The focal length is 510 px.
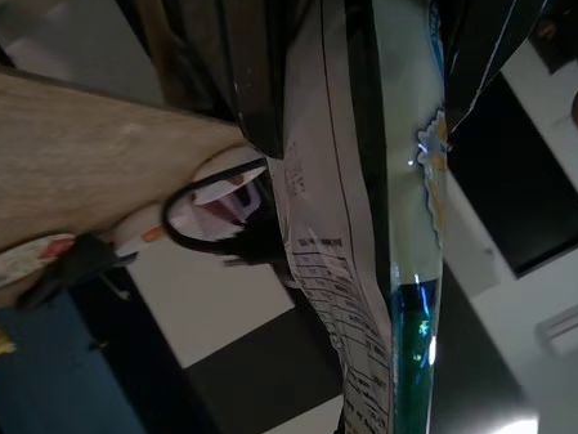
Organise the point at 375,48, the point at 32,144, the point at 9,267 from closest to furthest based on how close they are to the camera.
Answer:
the point at 375,48 < the point at 32,144 < the point at 9,267

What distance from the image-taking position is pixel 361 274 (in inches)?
2.79

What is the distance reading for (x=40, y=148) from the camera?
458 millimetres

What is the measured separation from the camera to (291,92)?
75 millimetres

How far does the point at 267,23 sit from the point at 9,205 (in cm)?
55.0

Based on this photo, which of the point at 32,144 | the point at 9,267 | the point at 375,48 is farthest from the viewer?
the point at 9,267

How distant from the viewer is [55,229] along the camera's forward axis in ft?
2.306

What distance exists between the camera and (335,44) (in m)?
0.065

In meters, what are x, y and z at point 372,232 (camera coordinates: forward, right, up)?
(0.065, 0.011, -0.002)

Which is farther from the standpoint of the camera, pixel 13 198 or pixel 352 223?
pixel 13 198

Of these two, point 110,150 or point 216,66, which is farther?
point 110,150

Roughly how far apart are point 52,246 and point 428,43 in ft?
2.518

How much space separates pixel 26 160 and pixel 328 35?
0.469 meters

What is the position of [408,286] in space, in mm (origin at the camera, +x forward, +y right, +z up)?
(64, 15, -9)

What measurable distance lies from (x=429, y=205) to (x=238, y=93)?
0.110 feet

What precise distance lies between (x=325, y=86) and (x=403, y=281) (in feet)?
0.090

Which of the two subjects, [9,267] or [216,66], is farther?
[9,267]

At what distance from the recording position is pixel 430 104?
6.3 cm

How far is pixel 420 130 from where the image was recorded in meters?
0.062

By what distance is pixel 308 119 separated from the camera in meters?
0.073

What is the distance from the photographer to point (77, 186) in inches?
23.45

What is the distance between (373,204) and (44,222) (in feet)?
2.194

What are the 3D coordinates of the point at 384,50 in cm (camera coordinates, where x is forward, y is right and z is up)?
(6.1, 1.2, 2.0)
